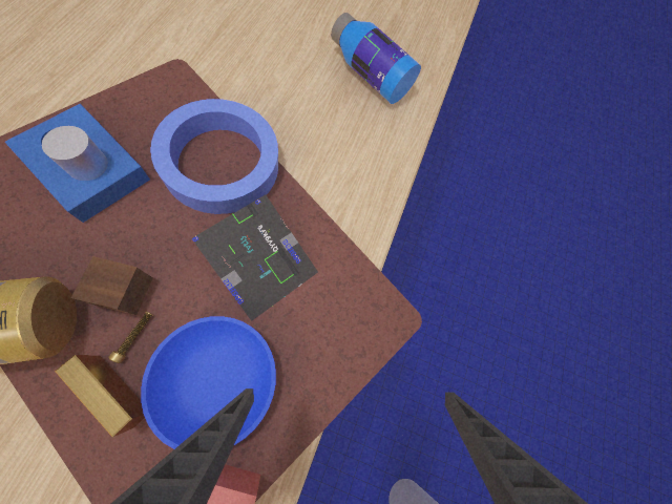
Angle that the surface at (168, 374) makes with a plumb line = 52 deg
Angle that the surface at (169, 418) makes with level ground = 45 deg
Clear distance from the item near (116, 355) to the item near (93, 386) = 0.4 cm
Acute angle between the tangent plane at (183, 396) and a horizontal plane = 6 deg
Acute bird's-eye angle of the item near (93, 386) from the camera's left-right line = 43 deg
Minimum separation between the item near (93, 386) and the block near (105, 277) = 3.3 cm
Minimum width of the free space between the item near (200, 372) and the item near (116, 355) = 2.5 cm
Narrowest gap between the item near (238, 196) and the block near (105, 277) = 6.7 cm
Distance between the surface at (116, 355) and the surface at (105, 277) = 5.6 cm
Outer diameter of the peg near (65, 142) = 2.9 cm
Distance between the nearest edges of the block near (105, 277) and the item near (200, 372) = 3.5 cm
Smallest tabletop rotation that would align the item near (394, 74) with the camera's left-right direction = 46 deg
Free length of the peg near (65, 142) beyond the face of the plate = 2.8 cm
